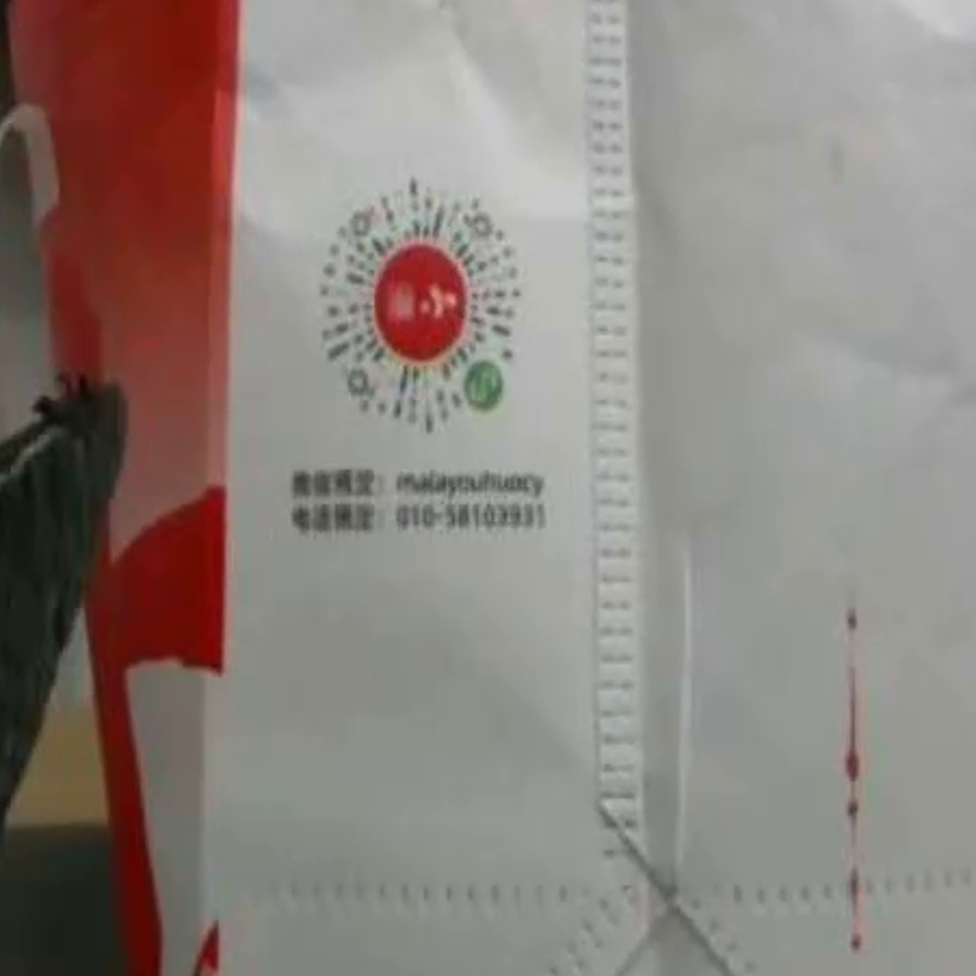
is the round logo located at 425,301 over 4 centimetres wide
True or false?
false

